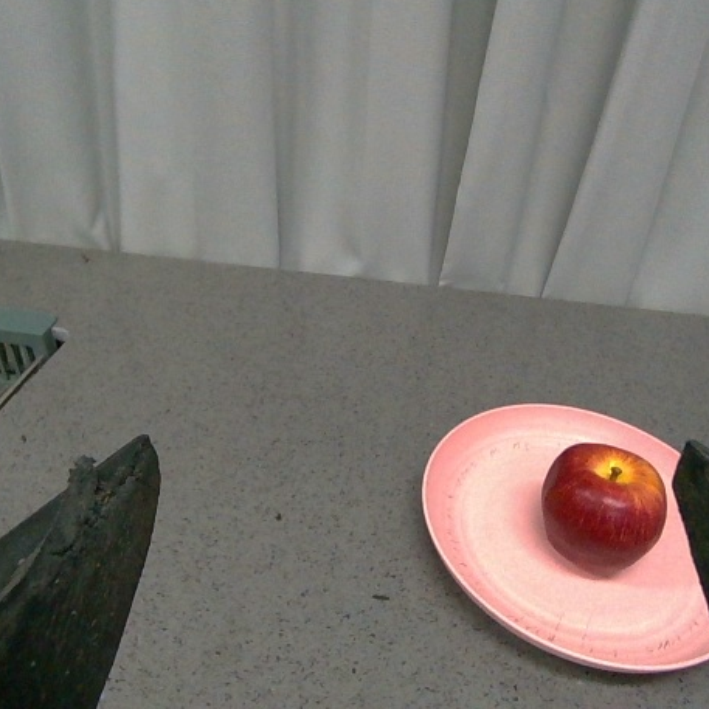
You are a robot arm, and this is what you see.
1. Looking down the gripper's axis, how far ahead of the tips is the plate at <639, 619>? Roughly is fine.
Approximately 7in.
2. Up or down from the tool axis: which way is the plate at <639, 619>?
The gripper should go down.
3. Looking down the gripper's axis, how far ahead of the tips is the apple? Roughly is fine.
Approximately 8in.
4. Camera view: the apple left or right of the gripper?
Should be right.
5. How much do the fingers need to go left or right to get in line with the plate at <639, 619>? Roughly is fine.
Looks like 7in right.
